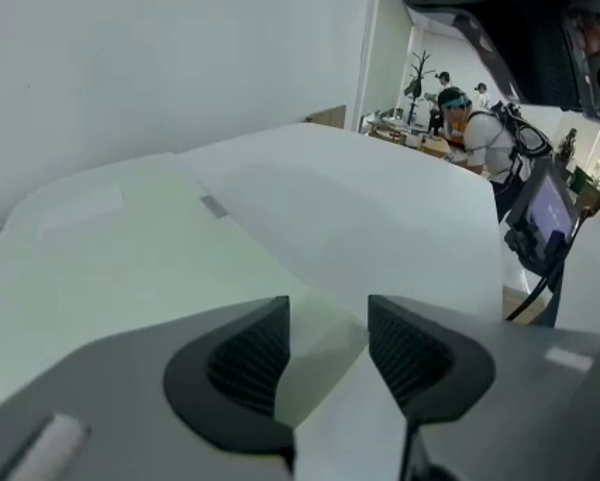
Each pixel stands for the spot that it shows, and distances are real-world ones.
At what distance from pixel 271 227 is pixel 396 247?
15.0 centimetres

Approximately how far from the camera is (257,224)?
262 mm

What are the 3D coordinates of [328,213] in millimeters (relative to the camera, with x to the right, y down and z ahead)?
(38, -35, 278)

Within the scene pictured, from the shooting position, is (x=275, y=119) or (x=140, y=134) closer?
(x=140, y=134)

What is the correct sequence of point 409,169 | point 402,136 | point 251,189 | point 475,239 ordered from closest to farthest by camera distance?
point 475,239
point 251,189
point 409,169
point 402,136

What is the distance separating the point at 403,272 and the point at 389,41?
10.619ft

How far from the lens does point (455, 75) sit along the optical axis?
2565 millimetres

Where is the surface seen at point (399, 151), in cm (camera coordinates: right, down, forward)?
(26.0, -22.9, 48.2)

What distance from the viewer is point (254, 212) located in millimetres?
279

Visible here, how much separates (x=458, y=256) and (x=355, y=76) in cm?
157.9

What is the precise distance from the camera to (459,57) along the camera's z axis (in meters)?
2.320

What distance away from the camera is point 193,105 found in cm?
46.6

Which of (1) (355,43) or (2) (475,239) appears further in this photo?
(1) (355,43)

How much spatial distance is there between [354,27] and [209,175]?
1.404 meters

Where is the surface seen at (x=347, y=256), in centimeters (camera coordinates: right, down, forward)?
(5.0, 1.7, 22.4)

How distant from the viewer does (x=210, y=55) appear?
417mm

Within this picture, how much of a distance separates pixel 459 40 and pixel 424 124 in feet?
6.270

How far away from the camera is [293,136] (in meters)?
0.544

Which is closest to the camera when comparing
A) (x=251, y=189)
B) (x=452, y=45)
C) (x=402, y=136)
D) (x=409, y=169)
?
(x=251, y=189)

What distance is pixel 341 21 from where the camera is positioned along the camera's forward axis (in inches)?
30.10

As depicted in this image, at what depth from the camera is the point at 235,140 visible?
511 millimetres

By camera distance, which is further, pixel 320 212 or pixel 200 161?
pixel 200 161

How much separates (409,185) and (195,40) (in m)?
0.613
